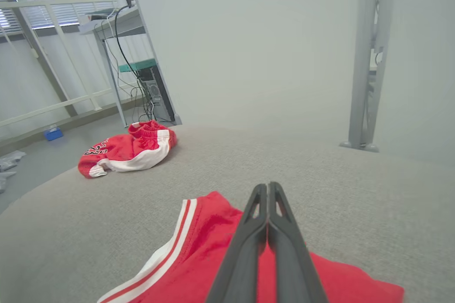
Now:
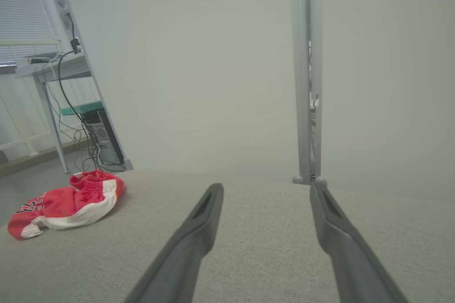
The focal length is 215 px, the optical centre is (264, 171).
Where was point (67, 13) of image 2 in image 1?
out of view
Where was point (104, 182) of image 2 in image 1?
[159, 132]
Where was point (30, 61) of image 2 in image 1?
[90, 18]
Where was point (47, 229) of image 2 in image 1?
[110, 170]
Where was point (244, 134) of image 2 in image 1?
[292, 93]
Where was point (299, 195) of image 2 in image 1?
[349, 159]
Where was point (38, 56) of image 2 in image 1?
[97, 13]
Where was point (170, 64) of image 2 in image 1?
[220, 15]
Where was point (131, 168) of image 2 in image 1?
[180, 123]
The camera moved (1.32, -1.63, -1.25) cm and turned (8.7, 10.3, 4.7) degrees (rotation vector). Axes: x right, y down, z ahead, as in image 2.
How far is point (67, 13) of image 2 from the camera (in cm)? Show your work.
Match in image 1: out of view, so can't triangulate
Depth by eye ≈ 99.8 cm
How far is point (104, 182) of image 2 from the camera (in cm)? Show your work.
Match in image 1: (159, 132)
Lens distortion: small
Without the rotation = (159, 132) rotated by (-8.7, -10.3, -4.7) degrees = (106, 174)
Disparity in y = 174 − 182 = -8 px, too small to triangulate
Depth by eye ≈ 38.9 cm
